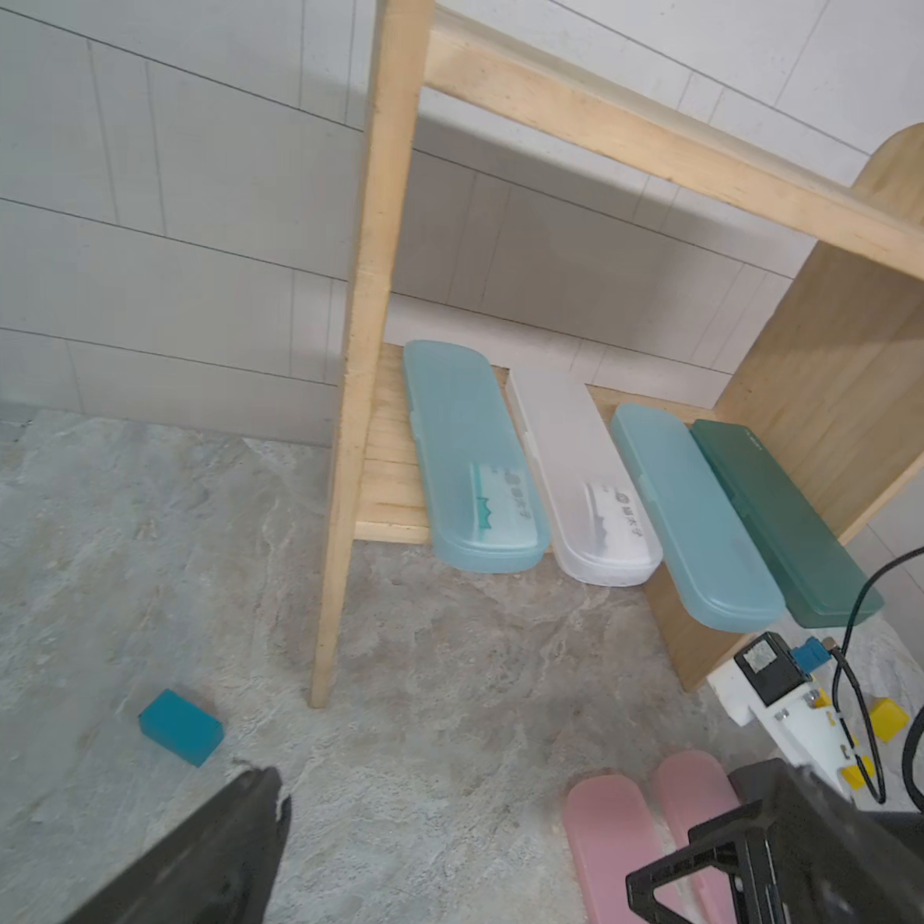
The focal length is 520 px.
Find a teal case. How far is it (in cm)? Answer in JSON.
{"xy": [490, 530], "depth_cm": 30.4}
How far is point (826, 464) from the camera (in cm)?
42.8
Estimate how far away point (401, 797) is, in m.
0.401
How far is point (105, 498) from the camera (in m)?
0.487
